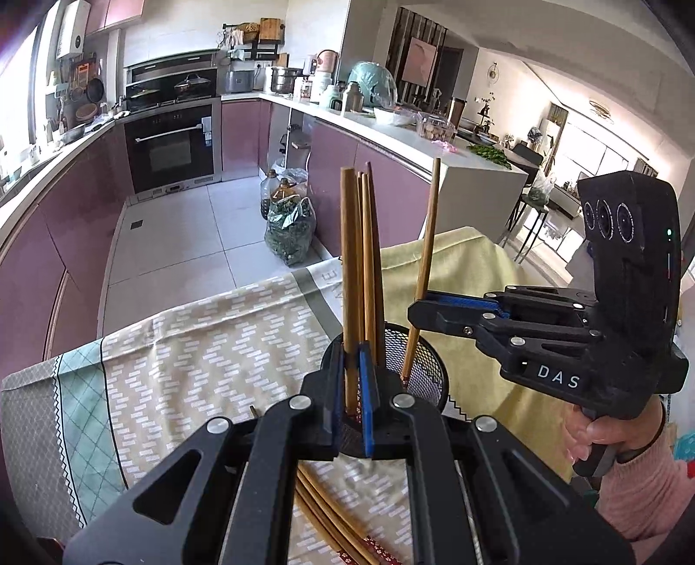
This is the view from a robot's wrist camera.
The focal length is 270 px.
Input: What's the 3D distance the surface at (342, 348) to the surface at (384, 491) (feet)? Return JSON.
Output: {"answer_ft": 0.6}
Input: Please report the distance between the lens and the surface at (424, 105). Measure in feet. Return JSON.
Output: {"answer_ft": 7.5}
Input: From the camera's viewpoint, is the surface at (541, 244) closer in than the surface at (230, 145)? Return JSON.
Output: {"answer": false}
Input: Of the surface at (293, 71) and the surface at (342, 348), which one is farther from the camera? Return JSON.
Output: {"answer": "surface at (293, 71)"}
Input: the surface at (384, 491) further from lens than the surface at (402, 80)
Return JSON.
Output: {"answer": false}
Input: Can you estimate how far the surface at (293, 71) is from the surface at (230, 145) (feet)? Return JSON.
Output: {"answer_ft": 2.7}
